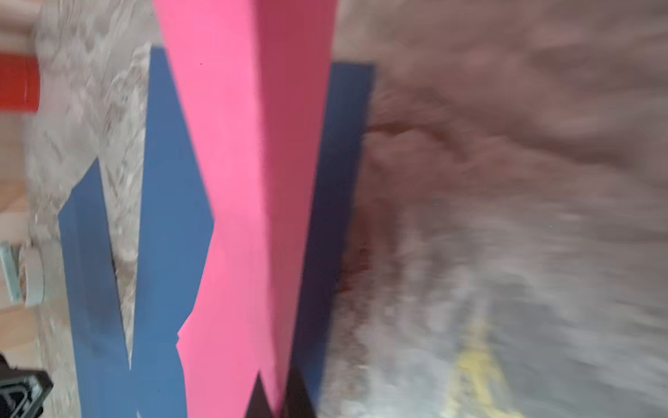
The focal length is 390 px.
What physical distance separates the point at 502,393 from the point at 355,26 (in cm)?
13.3

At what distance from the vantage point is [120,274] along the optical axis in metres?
0.361

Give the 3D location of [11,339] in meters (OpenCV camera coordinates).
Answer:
(-0.636, 0.240, 0.704)

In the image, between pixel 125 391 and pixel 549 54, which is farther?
pixel 125 391

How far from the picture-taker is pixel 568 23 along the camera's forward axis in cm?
11.1

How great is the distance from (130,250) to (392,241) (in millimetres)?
277

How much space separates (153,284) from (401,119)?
0.254 metres

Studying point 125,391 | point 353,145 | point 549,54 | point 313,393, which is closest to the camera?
point 549,54

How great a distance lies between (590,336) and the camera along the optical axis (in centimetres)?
11.9

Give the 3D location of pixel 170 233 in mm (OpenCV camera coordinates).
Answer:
(-125, 17, 280)

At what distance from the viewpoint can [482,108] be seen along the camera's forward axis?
128mm

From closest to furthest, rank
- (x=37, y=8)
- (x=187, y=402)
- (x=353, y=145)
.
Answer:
(x=353, y=145), (x=187, y=402), (x=37, y=8)

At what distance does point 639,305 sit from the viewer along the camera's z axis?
11.1 centimetres

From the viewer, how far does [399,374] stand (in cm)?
16.1

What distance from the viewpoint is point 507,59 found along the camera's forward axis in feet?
0.399

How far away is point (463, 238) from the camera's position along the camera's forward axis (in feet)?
0.452

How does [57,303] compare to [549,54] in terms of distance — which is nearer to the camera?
[549,54]

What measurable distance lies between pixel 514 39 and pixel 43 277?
0.767 metres

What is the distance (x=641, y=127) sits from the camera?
0.105 metres

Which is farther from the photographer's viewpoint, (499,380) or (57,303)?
(57,303)

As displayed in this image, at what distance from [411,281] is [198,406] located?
18.5cm

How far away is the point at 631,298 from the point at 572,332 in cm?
1.7

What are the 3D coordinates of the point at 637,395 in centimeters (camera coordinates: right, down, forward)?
(7.6, 4.3, 11.4)
